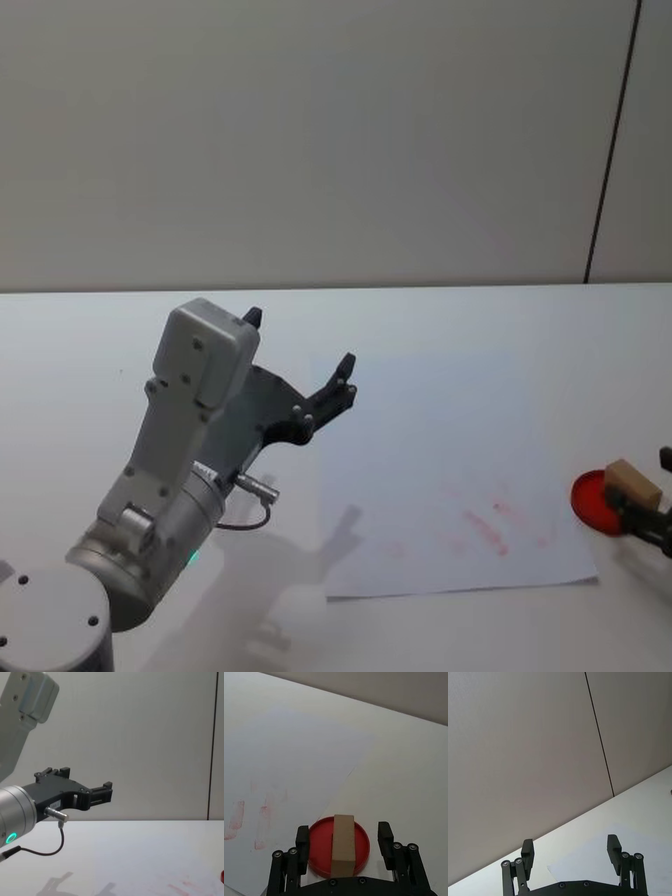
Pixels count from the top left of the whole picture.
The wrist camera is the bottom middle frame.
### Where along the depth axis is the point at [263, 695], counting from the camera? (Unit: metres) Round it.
0.46 m.

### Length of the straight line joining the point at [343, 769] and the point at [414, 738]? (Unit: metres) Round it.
0.16 m.

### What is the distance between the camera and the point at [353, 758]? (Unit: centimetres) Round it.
34 cm.

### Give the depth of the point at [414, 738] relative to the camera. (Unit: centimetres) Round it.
39 cm.

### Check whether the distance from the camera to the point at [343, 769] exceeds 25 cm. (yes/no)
Yes.

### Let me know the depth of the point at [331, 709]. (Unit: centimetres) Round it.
44 cm.

